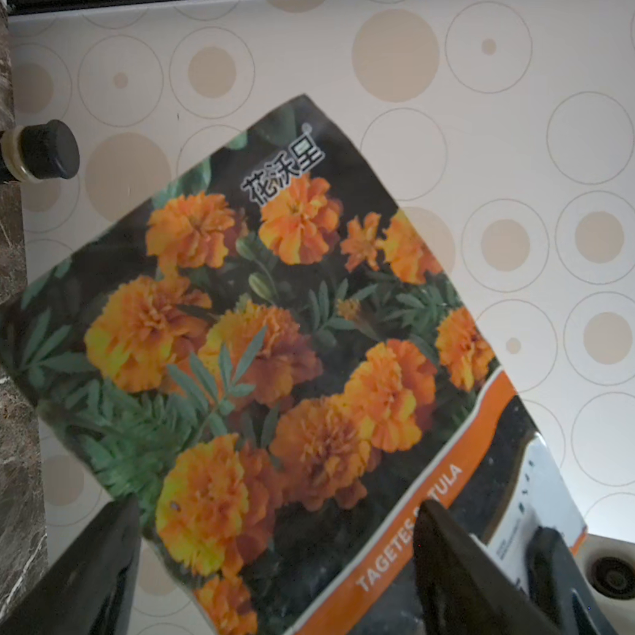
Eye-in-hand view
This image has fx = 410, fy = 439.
- After turning the picture upside down, would the black lid end up nearer the bottom edge than the marigold packet at (252, 354)?
- yes
- Would the black lid have to move rightward in the image to sit directly above or below the marigold packet at (252, 354)?
- yes
- Which answer, right or left, is the mistaken side of the gripper where the black lid sits in the camera view?
- right
- Suppose a cable pulls the marigold packet at (252, 354) and the black lid toward the lens at the same speed. Does the black lid arrive first?
- no
- Suppose we store range-from-camera for the black lid and the marigold packet at (252, 354). Which gets the maximum of the two ranges, the black lid or the marigold packet at (252, 354)?
- the black lid
